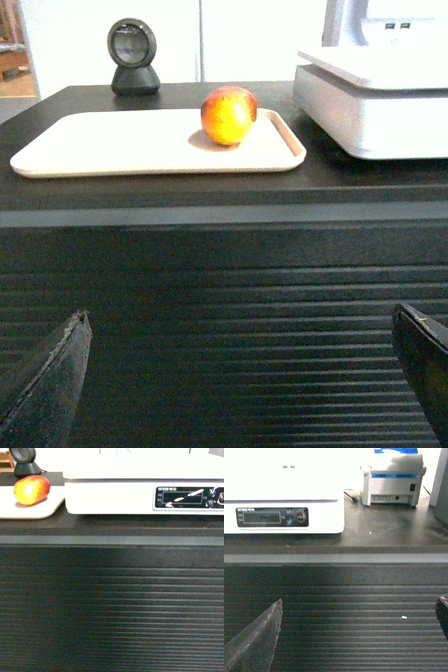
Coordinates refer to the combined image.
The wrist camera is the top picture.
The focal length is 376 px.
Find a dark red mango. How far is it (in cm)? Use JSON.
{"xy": [228, 115], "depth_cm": 40.2}
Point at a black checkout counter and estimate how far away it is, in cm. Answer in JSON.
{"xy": [178, 281], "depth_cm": 37.7}
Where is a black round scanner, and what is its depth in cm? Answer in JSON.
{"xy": [133, 56], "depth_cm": 71.5}
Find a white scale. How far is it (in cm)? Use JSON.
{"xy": [403, 103], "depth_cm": 32.2}
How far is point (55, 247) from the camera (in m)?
0.363
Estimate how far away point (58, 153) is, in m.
0.433
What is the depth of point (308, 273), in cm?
37.3
